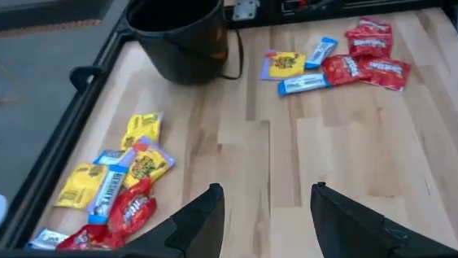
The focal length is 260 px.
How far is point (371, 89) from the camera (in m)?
0.453
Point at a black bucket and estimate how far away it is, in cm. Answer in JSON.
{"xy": [174, 41], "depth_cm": 41.5}
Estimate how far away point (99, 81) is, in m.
0.561
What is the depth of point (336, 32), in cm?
55.3
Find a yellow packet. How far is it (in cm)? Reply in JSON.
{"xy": [82, 186], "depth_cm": 41.9}
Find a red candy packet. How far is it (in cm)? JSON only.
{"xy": [387, 70], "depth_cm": 45.8}
